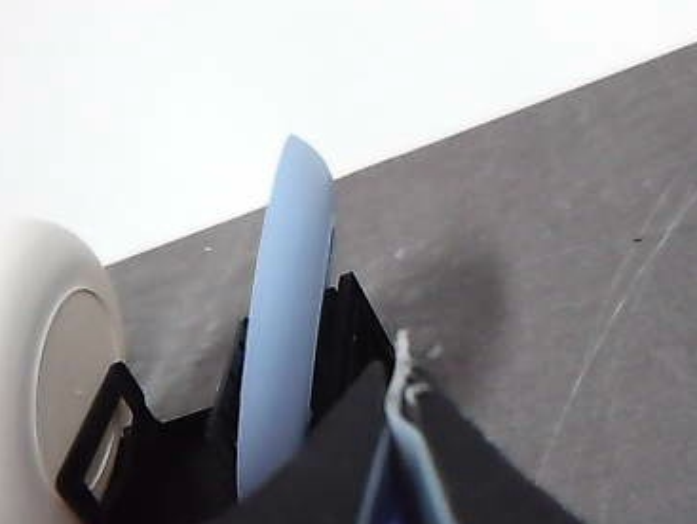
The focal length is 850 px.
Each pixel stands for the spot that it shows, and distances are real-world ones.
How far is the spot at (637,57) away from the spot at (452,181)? 21.2 centimeters.
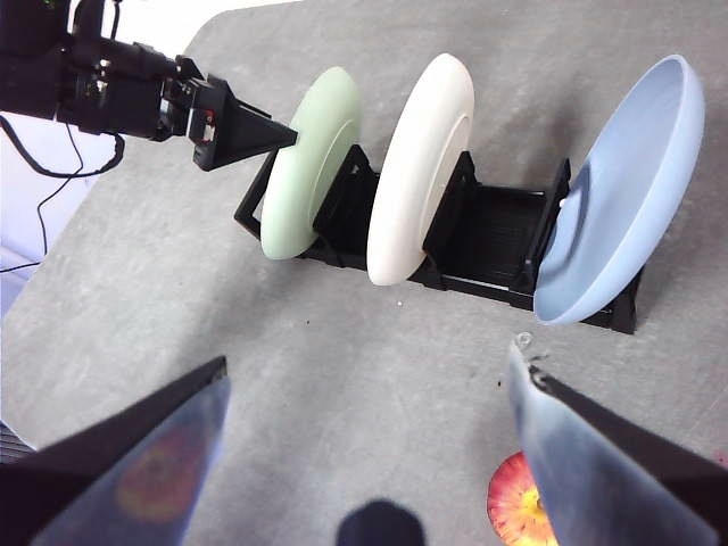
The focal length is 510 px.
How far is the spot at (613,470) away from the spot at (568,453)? 1.4 centimeters.
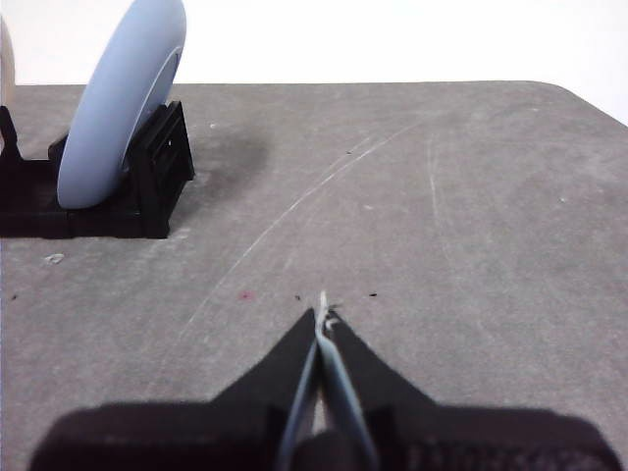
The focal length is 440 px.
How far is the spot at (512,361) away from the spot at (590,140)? 39.9 centimeters.
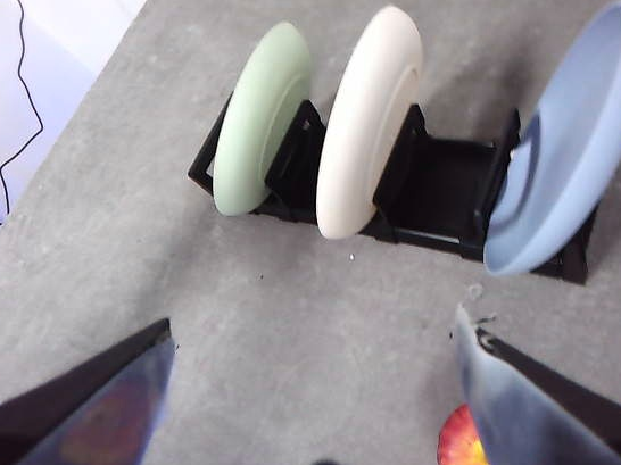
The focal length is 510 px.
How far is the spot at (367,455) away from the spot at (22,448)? 39.3 centimeters.
